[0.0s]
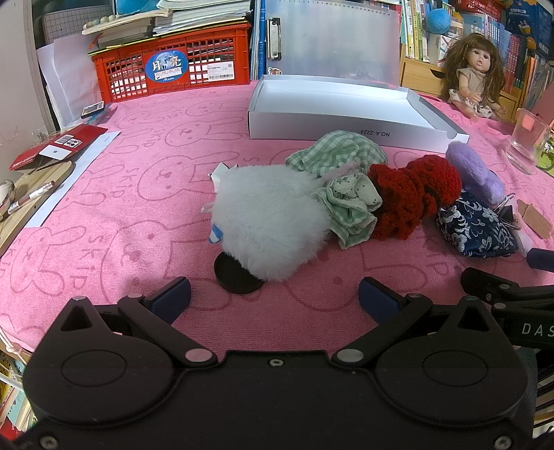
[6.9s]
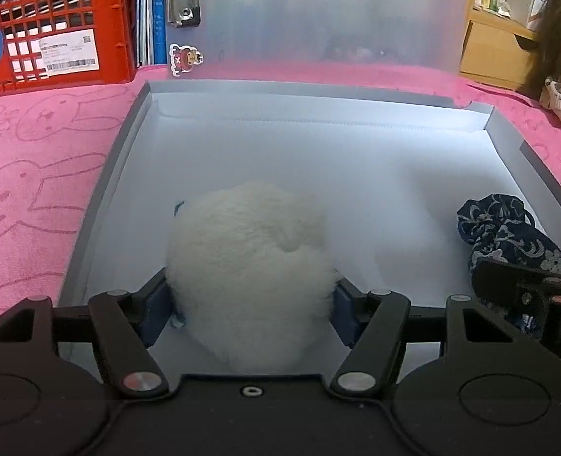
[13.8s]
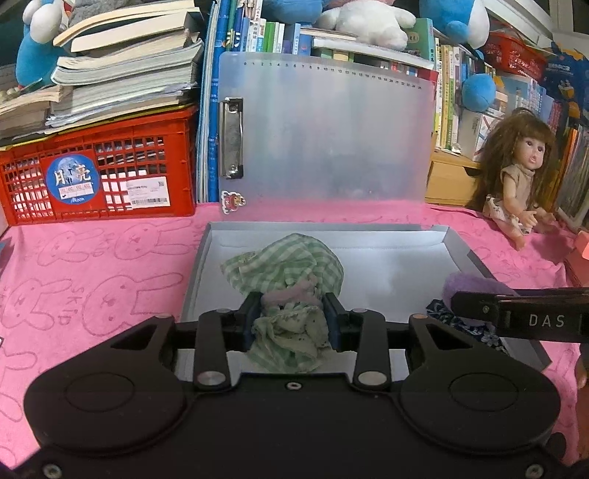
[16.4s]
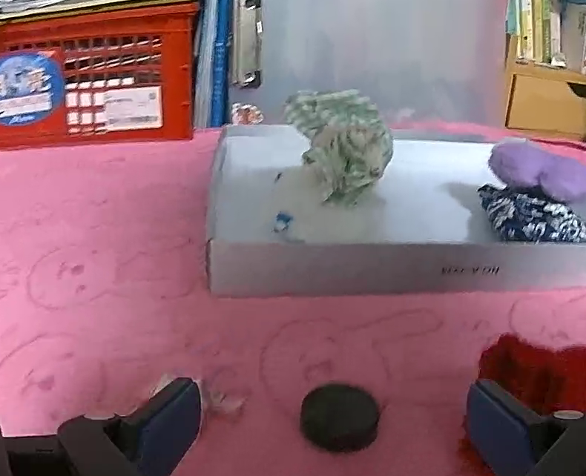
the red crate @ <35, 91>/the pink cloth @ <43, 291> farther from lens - The red crate.
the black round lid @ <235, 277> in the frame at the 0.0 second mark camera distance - 0.155 metres.
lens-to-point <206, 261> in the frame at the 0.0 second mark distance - 0.169 metres.
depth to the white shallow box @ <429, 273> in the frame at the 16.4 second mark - 0.310 metres.
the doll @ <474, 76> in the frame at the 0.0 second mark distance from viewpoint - 0.430 metres.
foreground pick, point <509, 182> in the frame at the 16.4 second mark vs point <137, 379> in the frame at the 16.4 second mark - Point <137, 379> in the frame at the 16.4 second mark.
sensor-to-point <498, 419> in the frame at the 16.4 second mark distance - 0.112 metres.
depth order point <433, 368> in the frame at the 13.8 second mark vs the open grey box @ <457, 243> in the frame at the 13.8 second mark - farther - The open grey box @ <457, 243> in the frame at the 13.8 second mark.
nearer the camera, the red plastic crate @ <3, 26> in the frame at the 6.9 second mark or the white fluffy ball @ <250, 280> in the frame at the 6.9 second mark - The white fluffy ball.
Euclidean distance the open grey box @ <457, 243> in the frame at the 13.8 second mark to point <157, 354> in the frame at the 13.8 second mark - 0.342 metres.
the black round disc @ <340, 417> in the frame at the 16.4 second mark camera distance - 0.217 metres.
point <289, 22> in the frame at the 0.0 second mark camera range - 0.435 metres.
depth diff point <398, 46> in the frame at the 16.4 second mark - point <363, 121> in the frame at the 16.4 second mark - 0.242 metres.
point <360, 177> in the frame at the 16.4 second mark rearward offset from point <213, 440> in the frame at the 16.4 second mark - 0.110 metres.
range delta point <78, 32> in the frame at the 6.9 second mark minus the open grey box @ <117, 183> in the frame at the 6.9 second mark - 0.074 metres.
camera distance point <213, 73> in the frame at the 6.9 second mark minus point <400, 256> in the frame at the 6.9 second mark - 0.113 metres.
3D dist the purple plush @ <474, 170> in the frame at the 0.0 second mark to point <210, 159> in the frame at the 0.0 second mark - 0.264 metres.
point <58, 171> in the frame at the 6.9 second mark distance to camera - 0.217 metres.
